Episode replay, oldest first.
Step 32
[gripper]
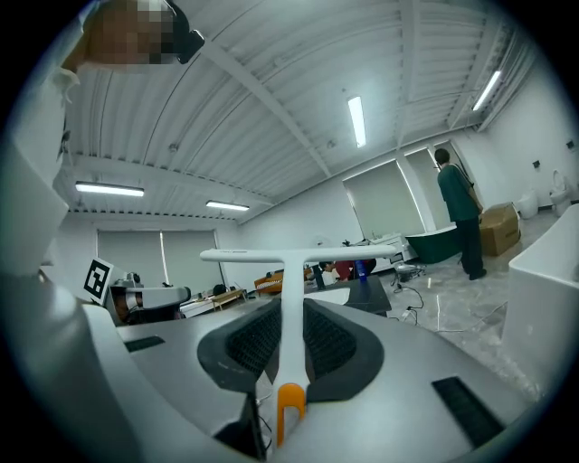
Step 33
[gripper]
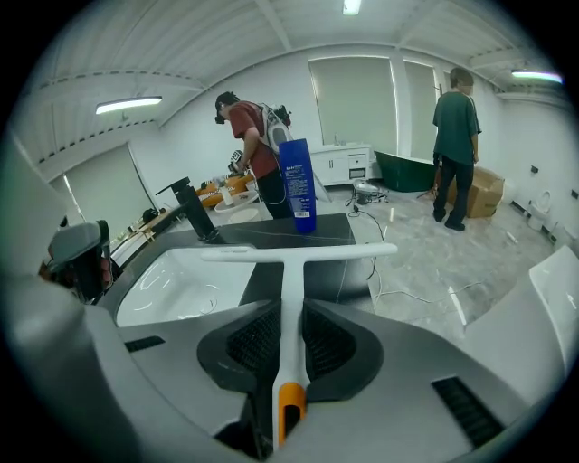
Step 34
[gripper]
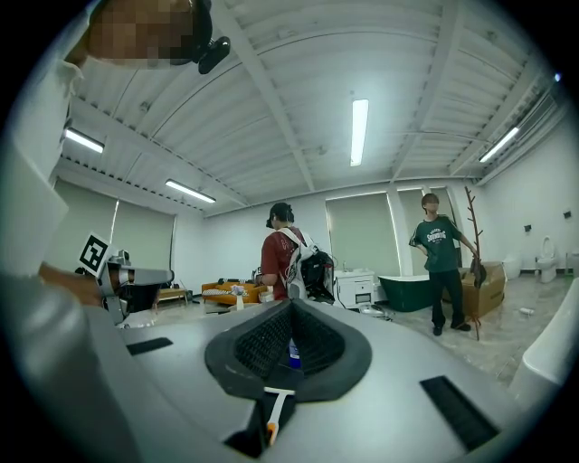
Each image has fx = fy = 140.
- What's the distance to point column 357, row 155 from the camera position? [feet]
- 5.8 ft
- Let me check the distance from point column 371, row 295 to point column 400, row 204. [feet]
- 7.3 ft
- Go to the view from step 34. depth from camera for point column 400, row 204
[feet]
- 9.0 ft
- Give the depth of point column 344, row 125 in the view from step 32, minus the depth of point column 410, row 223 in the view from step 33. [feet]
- 2.1 ft
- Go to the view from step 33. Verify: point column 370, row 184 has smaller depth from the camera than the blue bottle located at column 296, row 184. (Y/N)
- N
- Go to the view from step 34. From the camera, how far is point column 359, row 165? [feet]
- 8.4 ft
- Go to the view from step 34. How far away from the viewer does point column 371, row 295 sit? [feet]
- 7.2 ft
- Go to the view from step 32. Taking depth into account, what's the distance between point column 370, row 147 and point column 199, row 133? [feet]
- 11.7 ft
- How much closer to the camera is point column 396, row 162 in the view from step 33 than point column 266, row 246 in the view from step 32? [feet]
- 9.4 ft
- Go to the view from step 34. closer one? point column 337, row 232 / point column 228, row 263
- point column 337, row 232
